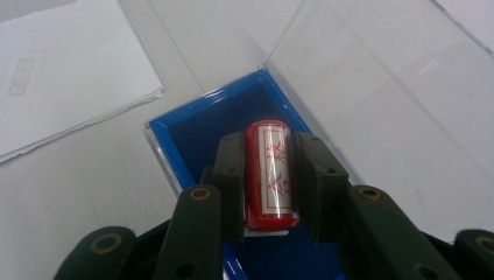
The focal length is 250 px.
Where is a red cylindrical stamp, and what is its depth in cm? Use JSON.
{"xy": [272, 216], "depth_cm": 8.4}
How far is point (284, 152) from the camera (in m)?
0.09
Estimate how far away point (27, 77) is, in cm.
16.9
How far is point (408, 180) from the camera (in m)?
0.17
